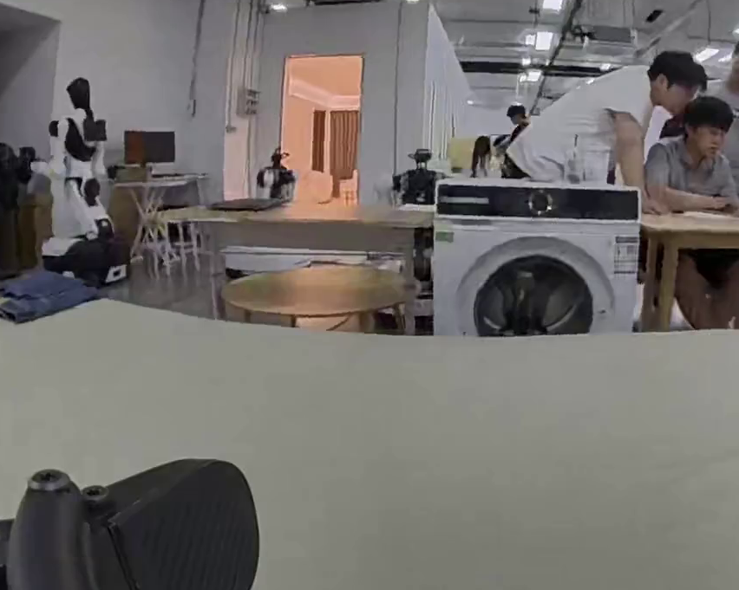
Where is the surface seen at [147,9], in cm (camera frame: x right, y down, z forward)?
(-290.7, -314.9, 502.4)

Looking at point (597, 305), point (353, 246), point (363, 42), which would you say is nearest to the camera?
point (597, 305)

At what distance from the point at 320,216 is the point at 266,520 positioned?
1226mm

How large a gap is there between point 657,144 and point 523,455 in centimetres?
191.0

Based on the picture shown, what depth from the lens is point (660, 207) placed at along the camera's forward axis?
1.692 metres

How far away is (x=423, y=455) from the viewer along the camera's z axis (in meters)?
0.522

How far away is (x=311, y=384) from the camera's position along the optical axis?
28.57 inches

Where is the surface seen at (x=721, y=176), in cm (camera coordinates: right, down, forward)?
(155.7, -51.5, 176.4)

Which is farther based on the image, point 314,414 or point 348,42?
point 348,42

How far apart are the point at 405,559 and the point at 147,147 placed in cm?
565.6

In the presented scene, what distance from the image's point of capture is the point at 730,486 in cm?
37.0

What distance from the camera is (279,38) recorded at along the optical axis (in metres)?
6.143

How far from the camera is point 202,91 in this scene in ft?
19.074

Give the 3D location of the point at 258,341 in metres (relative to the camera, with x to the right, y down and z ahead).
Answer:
(-0.209, 0.088, 0.919)

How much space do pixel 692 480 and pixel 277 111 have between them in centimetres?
670.8

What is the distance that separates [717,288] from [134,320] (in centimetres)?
207.2

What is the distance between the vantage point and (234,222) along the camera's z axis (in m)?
1.561

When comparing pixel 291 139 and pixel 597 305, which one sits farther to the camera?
pixel 291 139

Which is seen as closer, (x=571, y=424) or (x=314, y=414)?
(x=571, y=424)

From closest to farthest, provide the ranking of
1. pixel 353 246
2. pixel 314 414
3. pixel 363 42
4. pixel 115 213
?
pixel 314 414
pixel 353 246
pixel 115 213
pixel 363 42

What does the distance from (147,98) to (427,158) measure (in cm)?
427.2

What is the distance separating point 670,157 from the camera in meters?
1.805

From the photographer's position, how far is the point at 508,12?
7651 mm
